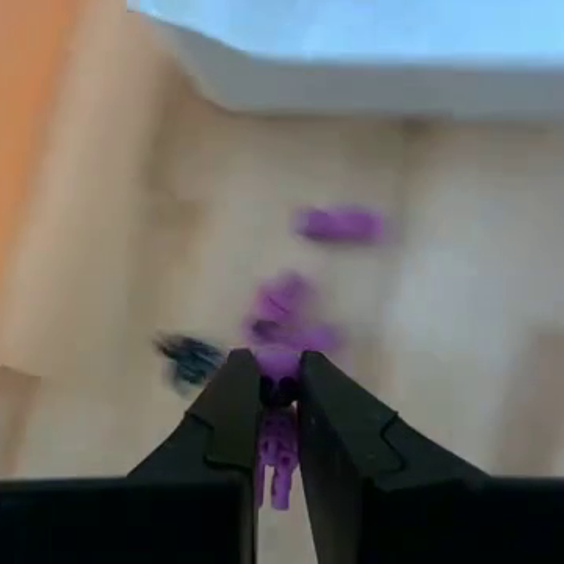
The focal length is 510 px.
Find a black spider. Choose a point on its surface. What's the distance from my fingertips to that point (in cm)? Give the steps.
Where the fingertips would meet: at (278, 375), depth ≈ 11.0 cm
Black spider: at (184, 359), depth ≈ 22.3 cm
Ahead = object depth - fingertip depth = 22.3 - 11.0 = 11.3 cm
Right of the fingertips ≈ -3.1 cm
Down from the fingertips ≈ 1.3 cm
Total distance = √(ahead² + right² + down²) = √(11.3² + (-3.1)² + 1.3²) = 11.8 cm
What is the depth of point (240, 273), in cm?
22.3
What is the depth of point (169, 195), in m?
0.232
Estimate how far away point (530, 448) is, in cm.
20.1
